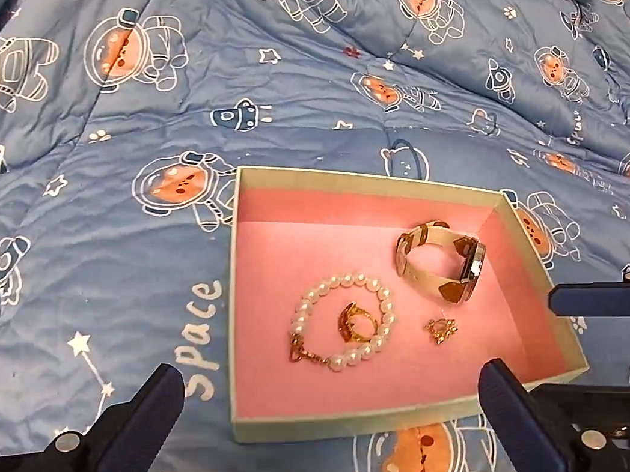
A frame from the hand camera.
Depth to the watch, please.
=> 26.1cm
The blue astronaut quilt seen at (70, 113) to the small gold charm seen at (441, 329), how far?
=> 35.1cm
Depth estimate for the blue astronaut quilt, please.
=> 25.0cm
